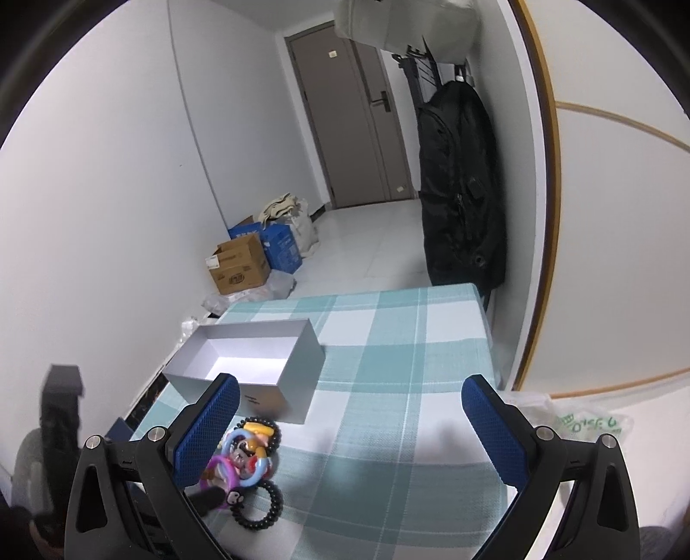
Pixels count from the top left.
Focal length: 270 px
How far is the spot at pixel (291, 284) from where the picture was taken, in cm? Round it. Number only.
136
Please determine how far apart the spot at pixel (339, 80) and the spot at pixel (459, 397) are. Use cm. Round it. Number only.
265
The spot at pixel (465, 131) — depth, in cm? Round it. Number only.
35
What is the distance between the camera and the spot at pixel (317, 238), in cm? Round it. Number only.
186
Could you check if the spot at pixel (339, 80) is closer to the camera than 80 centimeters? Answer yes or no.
No
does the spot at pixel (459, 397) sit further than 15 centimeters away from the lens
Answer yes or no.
Yes
